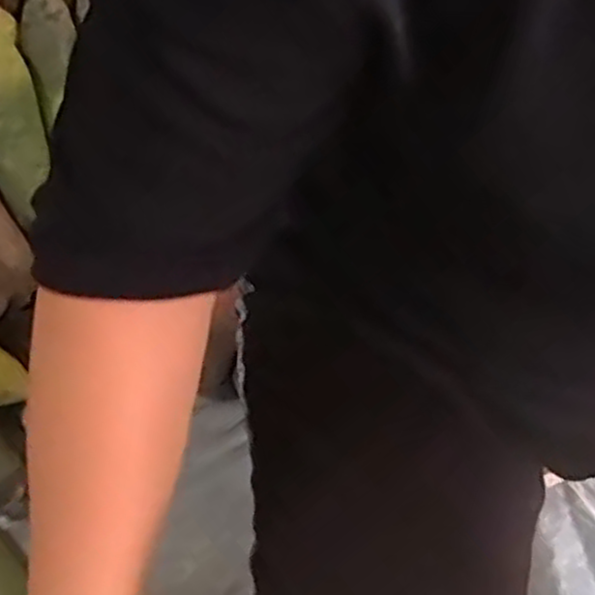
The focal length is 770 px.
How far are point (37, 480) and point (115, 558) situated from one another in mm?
44

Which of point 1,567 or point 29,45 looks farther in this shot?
point 29,45

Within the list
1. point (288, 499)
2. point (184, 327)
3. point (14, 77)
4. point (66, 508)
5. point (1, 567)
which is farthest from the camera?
point (14, 77)

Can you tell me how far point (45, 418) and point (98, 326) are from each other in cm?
4.2

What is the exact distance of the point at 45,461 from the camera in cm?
29.6

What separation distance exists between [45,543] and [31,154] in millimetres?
545

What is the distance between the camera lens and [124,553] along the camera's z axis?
0.296 m

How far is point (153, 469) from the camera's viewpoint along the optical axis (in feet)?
1.027

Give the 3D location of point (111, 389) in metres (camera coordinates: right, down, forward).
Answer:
(-0.075, 0.037, 0.307)

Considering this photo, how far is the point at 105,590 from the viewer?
0.288 metres

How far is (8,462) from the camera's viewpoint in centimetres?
68.7

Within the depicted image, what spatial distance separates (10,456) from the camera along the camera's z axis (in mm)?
692

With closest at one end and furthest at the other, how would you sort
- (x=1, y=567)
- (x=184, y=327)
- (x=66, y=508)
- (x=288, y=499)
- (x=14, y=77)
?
(x=66, y=508) → (x=184, y=327) → (x=288, y=499) → (x=1, y=567) → (x=14, y=77)

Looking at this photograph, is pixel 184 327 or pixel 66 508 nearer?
pixel 66 508

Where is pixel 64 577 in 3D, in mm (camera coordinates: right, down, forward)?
(-90, 108, 285)

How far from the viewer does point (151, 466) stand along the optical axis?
12.31 inches

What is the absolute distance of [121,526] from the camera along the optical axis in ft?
0.980

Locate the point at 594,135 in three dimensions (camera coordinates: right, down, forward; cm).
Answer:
(8.2, -4.4, 22.1)

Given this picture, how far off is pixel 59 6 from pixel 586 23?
72.0 centimetres

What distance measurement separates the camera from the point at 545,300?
0.324m

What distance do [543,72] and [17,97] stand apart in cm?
64.8

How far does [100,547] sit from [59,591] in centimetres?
2.2

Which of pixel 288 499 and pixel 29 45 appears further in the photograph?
pixel 29 45
